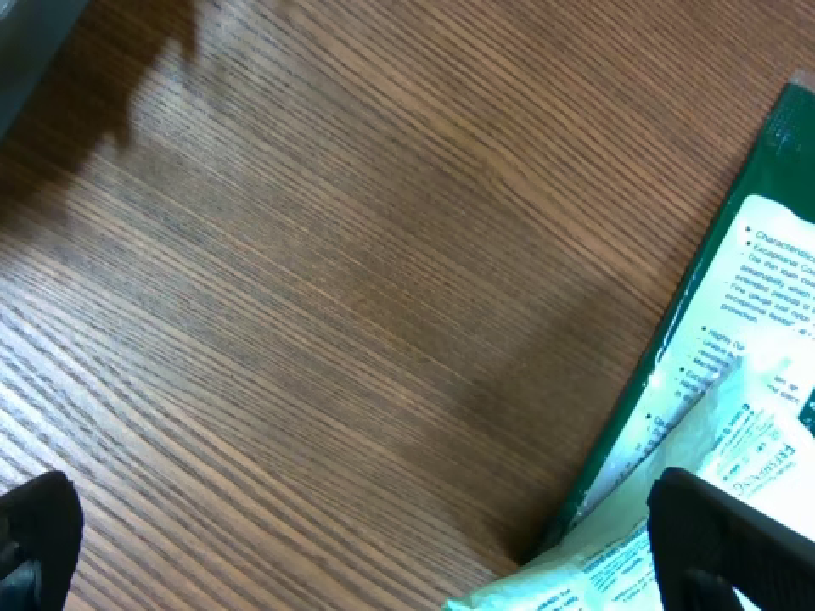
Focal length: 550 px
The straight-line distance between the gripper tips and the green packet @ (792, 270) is 0.165 m.
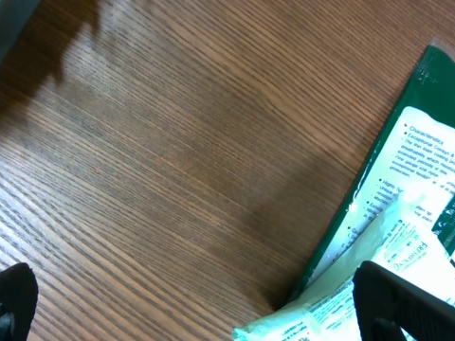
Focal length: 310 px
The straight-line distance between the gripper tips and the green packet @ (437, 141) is 0.174 m.
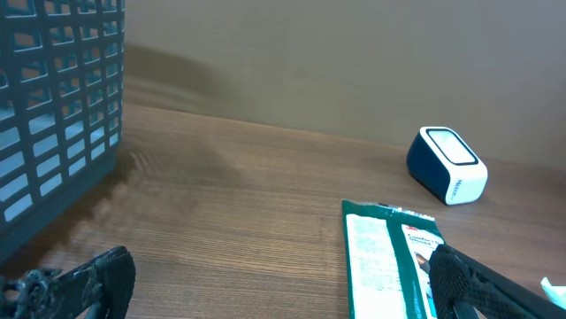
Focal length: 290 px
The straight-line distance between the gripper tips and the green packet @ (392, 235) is 0.295 m.
